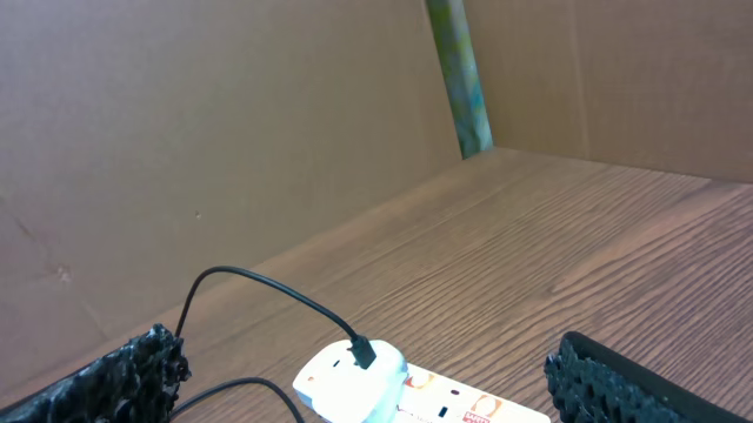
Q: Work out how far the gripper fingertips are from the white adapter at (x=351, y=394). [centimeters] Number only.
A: 19.2
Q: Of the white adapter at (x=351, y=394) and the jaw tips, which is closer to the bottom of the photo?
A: the white adapter at (x=351, y=394)
